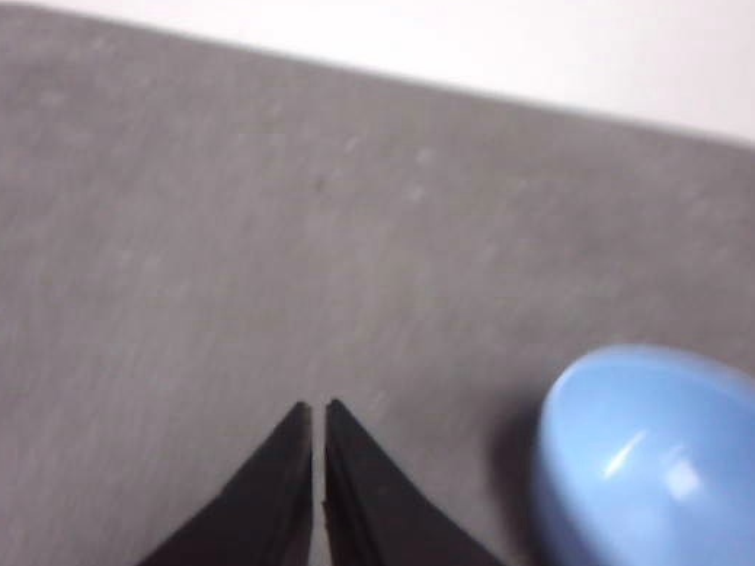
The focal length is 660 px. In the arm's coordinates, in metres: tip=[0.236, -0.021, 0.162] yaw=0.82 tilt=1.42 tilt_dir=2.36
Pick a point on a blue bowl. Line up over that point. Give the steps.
Blue bowl: pixel (658, 480)
Going straight down, the gripper lands: below the picture
Error right in the picture ≈ 0.177 m
Error up in the picture ≈ 0.119 m
Picture right, in the arm's axes = (cos(yaw), sin(yaw)) = (cos(0.82), sin(0.82)) = (0.682, 0.731)
Picture up, in the arm's axes = (-sin(yaw), cos(yaw)) = (-0.731, 0.682)
Move = error right × picture right + error up × picture up = 0.177 × (0.682, 0.731) + 0.119 × (-0.731, 0.682) = (0.034, 0.211) m
New position = tip + move = (0.236, -0.021) + (0.034, 0.211) = (0.270, 0.190) m
Length of the move = √(0.034² + 0.211²) = 0.214 m
Lined up already (within 0.02 m)? 0.214 ≥ 0.02, so no
